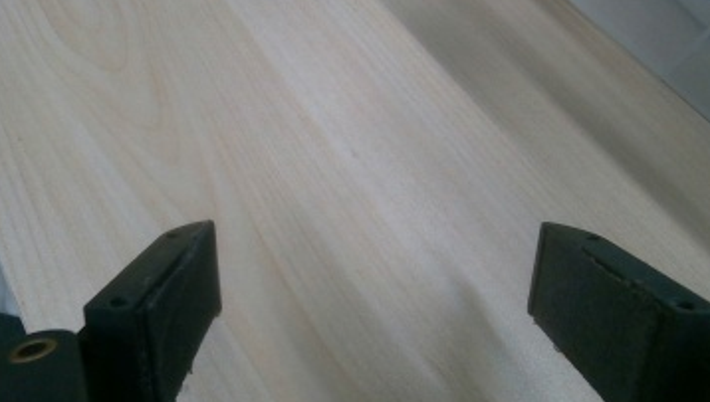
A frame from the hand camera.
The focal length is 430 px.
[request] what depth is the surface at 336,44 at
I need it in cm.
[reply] About 16 cm.
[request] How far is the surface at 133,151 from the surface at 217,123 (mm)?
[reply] About 29 mm.
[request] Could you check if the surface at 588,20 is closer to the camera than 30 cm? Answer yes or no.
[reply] Yes.
